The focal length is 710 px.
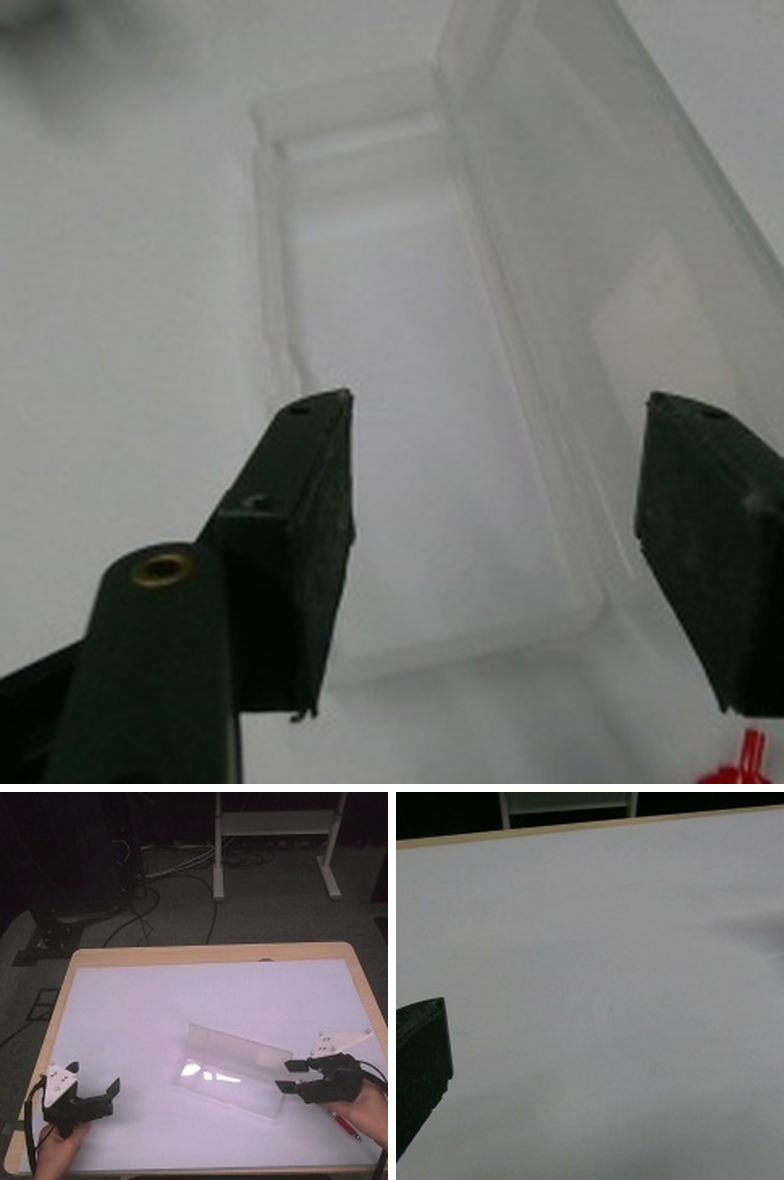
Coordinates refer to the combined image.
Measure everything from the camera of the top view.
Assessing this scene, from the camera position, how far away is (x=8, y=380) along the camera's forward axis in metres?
0.241

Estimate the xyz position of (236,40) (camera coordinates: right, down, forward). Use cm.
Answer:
(-7.2, -16.4, 33.3)

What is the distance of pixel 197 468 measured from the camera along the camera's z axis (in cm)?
21.1

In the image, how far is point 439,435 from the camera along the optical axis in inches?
8.02

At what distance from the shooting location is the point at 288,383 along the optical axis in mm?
221

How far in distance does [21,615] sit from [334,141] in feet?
0.647

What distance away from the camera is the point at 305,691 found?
78 millimetres

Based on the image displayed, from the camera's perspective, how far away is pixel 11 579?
0.201 metres

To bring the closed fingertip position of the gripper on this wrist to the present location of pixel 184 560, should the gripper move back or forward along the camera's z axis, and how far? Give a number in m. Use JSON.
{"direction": "back", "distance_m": 0.041}

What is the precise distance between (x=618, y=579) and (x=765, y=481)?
10.8cm

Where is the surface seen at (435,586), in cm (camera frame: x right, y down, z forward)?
(1.1, 4.9, 18.0)

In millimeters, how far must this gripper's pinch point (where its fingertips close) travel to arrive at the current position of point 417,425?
95

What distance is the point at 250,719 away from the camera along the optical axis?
0.559ft

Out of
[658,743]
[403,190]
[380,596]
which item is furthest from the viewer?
[403,190]

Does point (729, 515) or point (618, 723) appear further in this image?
point (618, 723)

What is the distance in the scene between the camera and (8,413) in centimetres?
23.3

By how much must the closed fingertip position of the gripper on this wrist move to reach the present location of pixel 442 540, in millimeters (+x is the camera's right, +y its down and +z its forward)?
(-1, 33, 75)

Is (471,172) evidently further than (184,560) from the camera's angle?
Yes

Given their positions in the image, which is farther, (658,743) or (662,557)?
(658,743)

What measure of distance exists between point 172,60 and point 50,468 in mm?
210

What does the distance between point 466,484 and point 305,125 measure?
0.571 ft

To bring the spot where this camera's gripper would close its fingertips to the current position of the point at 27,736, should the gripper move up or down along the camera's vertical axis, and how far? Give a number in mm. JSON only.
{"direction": "down", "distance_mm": 24}

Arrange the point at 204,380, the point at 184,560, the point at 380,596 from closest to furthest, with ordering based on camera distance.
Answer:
the point at 184,560
the point at 380,596
the point at 204,380

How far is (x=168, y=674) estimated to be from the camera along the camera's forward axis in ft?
0.186

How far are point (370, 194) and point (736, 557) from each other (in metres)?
0.215

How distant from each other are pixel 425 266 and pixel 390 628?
120 mm

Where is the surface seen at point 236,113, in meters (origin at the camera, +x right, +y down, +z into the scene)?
(-0.065, -0.118, 0.303)
